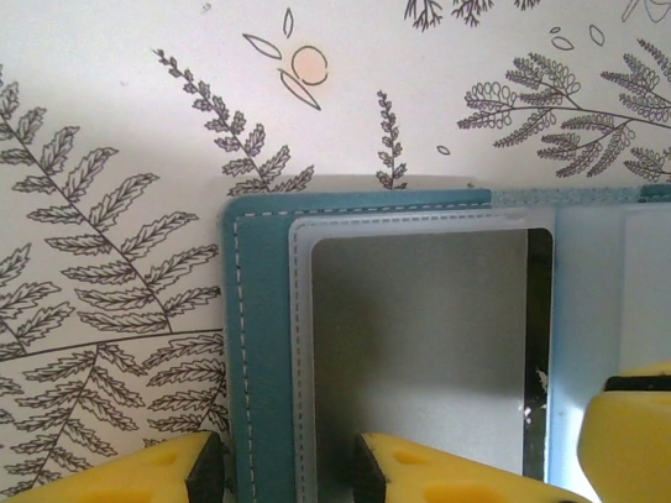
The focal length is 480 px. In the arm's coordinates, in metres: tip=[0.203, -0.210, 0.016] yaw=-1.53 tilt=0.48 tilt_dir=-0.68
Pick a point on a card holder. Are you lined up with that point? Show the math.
Card holder: at (576, 260)
Spot straight below the gripper: (289, 455)
Offset right in the picture ≈ 0.071 m
Offset up in the picture ≈ 0.036 m
Picture right, in the arm's axes = (cos(yaw), sin(yaw)) = (cos(-1.53), sin(-1.53)) = (0.041, -0.999)
Picture up, in the arm's axes = (-sin(yaw), cos(yaw)) = (0.999, 0.041)
Move = offset right × picture right + offset up × picture up = 0.071 × (0.041, -0.999) + 0.036 × (0.999, 0.041) = (0.039, -0.069) m
New position = tip + move = (0.203, -0.210) + (0.039, -0.069) = (0.242, -0.279) m
Distance to move = √(0.039² + (-0.069)²) = 0.079 m
Lined up (within 0.02 m)? 0.079 ≥ 0.02, so no
